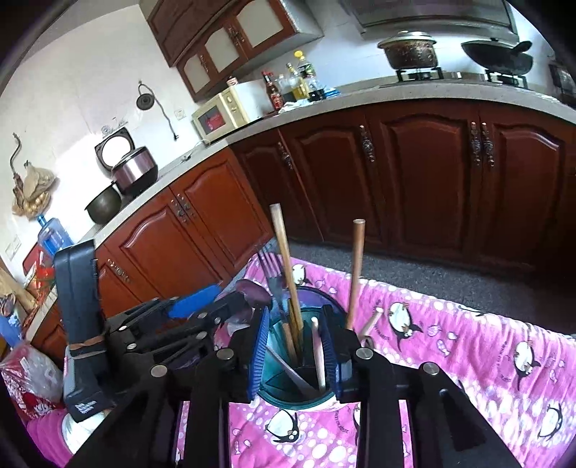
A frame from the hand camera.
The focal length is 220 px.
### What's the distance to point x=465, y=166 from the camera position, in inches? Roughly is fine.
Looks like 20 in.

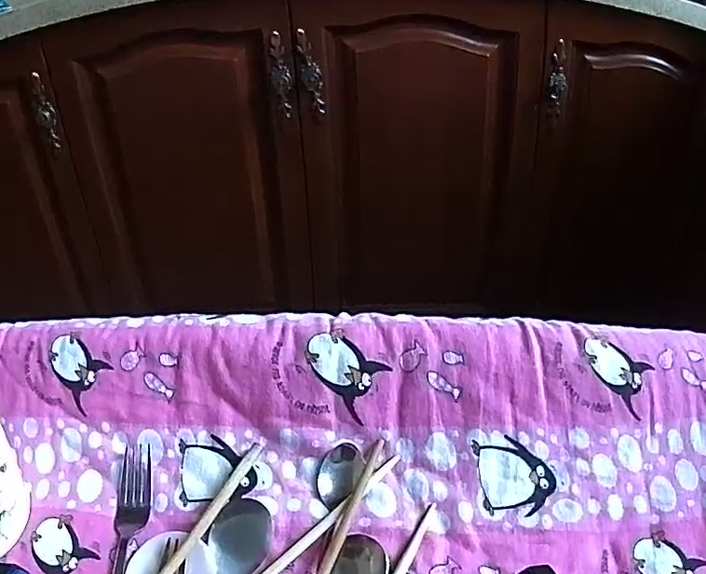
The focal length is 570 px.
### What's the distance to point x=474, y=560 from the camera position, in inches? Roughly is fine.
Looks like 12 in.

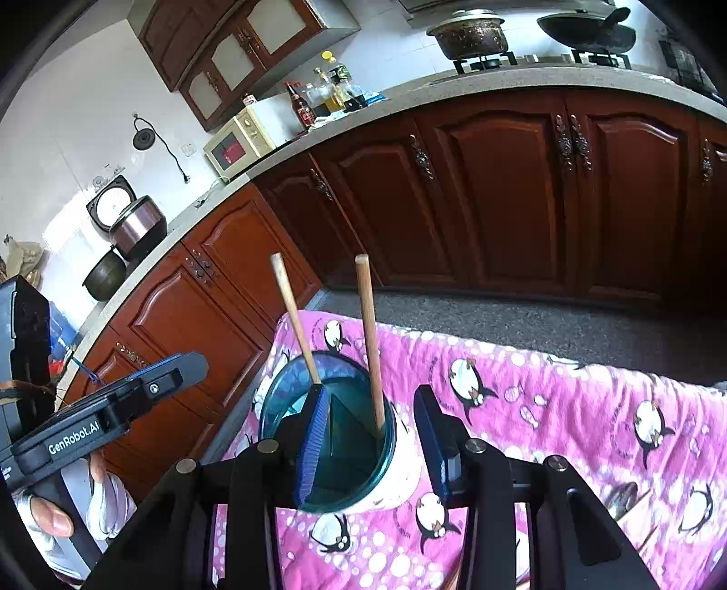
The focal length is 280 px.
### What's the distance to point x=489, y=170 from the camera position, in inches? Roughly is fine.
Looks like 24 in.

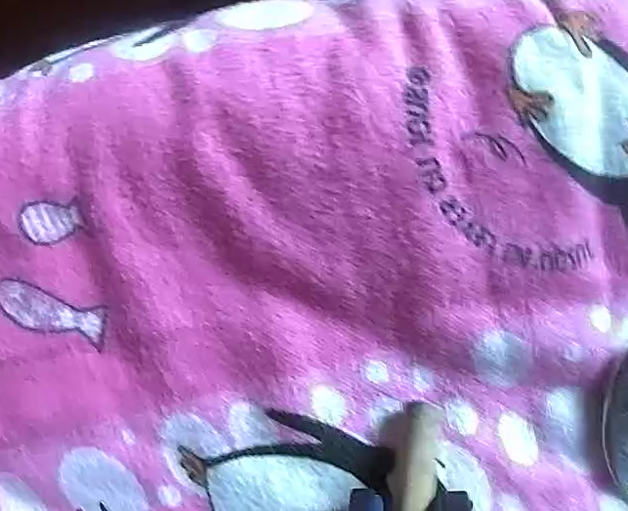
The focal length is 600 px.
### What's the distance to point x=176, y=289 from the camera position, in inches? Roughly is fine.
Looks like 5 in.

